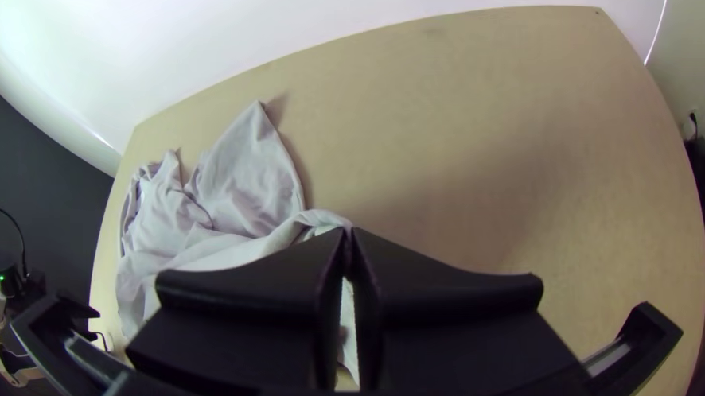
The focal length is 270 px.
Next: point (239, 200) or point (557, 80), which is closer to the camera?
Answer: Point (557, 80), I think.
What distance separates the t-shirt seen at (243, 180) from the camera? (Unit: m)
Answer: Its depth is about 0.333 m.
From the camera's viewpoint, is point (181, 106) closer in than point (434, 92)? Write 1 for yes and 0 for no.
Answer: 0
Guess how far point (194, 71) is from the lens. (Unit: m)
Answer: 0.475 m, roughly.
